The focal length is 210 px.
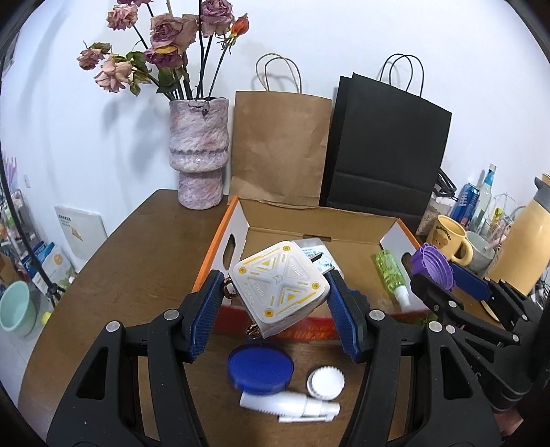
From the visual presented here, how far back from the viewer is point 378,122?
33.2 cm

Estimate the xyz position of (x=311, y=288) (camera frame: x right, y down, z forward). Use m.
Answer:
(0.019, 0.035, 0.099)

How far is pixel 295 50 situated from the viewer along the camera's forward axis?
1.155 feet

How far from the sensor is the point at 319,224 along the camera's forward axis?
1.282ft

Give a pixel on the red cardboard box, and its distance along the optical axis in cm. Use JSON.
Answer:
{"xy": [306, 330], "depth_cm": 20.0}

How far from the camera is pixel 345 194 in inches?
15.96

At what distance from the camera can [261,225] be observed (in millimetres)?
398

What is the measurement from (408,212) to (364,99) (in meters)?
0.267

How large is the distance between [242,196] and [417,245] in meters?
0.368

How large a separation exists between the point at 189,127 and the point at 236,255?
242 mm

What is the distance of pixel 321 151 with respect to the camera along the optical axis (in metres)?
0.410

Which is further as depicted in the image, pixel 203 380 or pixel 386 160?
pixel 386 160

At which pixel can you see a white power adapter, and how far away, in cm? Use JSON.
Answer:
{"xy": [280, 287], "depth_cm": 10.0}

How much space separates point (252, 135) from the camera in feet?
1.364

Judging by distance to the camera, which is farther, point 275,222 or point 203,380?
point 275,222

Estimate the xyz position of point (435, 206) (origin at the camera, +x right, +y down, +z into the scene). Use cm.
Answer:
(39.8, -2.9, 40.7)

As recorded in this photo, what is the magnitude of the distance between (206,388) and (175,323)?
6.63 inches

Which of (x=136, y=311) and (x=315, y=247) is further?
(x=315, y=247)

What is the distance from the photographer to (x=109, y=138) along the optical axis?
18.29 inches
